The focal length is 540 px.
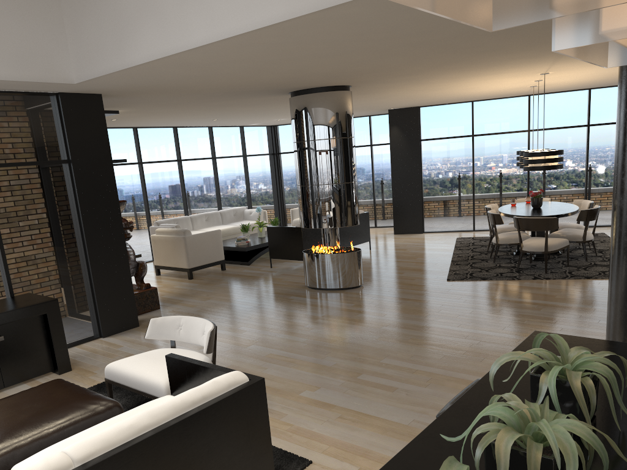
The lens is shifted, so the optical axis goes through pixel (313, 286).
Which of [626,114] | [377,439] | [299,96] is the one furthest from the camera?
[299,96]

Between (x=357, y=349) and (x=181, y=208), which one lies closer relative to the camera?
(x=357, y=349)

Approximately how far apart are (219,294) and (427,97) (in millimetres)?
5188

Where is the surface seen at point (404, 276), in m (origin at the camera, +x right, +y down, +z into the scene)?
(1.37, -0.15, 8.15)

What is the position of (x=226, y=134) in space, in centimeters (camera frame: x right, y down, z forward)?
(-205, -360, 1276)

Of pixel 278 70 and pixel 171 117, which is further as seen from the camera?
pixel 171 117

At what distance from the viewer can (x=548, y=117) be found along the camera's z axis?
1092cm

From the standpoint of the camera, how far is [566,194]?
11166 mm

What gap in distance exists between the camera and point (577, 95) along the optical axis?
35.0 feet

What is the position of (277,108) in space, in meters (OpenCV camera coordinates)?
(-0.63, -3.09, 9.33)

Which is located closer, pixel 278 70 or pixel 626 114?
pixel 626 114

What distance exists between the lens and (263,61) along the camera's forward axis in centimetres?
490

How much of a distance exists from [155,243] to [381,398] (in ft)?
21.5

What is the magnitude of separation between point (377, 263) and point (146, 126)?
5.61 m

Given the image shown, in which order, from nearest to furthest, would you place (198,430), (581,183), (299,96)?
(198,430), (299,96), (581,183)

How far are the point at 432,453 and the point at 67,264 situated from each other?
219 inches

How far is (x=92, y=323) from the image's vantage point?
631cm

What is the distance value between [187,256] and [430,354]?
5357 millimetres

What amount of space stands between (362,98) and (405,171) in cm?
323

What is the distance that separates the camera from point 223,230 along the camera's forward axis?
11.7 metres

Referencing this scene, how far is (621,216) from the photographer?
2.86m

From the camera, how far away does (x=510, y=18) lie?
0.92 m

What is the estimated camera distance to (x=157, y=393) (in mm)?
3772
